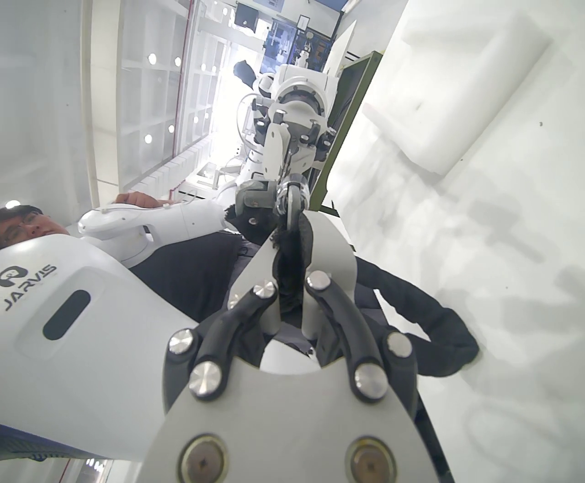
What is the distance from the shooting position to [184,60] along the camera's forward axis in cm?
451.7

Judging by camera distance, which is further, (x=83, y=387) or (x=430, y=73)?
(x=430, y=73)

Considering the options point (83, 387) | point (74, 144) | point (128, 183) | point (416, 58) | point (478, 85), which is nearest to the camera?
point (478, 85)

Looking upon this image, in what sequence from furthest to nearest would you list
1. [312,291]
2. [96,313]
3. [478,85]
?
[96,313], [478,85], [312,291]

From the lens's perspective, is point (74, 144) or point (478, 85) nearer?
point (478, 85)

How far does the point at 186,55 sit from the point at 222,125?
63.39 inches

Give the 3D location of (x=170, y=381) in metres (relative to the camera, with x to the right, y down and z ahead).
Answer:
(-0.035, 0.043, 0.062)

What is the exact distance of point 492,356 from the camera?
165 millimetres

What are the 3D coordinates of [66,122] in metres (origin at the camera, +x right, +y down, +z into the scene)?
(-3.490, -1.735, 3.097)

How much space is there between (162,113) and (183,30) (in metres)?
1.75

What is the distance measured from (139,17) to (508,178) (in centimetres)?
546.3

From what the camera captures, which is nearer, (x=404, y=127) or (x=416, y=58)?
(x=404, y=127)

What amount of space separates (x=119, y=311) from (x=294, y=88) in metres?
0.38

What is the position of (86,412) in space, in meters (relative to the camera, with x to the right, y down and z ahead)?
(-0.237, 0.206, 0.226)

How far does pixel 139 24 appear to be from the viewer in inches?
131.92

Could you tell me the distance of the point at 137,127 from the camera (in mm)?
4240

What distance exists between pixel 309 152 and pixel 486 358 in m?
0.24

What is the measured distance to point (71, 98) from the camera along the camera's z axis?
3.00 m

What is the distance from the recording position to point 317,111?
0.27m

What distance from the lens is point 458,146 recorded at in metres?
0.23

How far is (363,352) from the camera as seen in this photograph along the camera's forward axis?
63 millimetres

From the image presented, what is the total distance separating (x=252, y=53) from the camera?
478.2 cm

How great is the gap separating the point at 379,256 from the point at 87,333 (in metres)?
0.41
